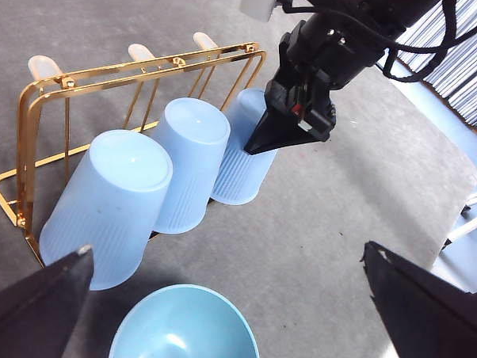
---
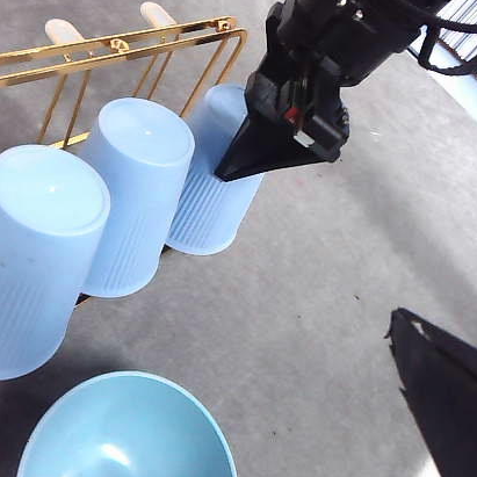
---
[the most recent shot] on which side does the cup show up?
Left.
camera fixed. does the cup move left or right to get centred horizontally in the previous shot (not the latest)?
Right.
